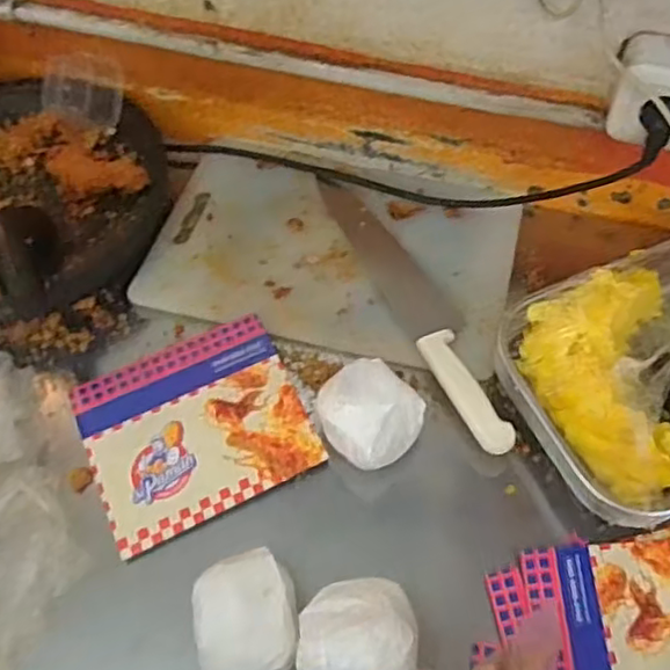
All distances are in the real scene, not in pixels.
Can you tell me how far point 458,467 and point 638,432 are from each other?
156 millimetres

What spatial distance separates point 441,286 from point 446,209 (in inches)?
4.03

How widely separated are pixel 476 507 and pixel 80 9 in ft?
1.975

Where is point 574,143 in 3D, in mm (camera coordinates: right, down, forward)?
(235, -188, 695)

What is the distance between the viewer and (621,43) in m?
0.598

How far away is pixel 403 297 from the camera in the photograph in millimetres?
710

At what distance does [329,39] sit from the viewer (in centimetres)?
68.8

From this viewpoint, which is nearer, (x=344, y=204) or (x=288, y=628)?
(x=288, y=628)

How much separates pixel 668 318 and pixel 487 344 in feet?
0.596

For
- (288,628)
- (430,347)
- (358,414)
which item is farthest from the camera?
(430,347)

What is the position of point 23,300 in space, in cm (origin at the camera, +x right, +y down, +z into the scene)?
(-25.2, -2.9, 62.5)

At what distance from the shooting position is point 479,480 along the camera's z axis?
63.5cm

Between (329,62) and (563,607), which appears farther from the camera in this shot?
(329,62)

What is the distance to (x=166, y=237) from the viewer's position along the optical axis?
762mm

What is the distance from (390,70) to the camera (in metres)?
0.691

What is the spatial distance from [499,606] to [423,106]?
1.509 ft

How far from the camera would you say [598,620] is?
53.8cm

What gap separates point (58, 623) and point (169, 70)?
534mm

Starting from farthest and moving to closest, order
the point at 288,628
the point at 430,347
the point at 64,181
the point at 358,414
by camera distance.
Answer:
the point at 64,181, the point at 430,347, the point at 358,414, the point at 288,628

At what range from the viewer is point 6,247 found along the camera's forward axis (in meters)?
0.638

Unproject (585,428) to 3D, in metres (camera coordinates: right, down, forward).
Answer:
(0.203, 0.075, 0.587)

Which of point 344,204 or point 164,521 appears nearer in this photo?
point 164,521

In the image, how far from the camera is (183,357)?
2.230ft
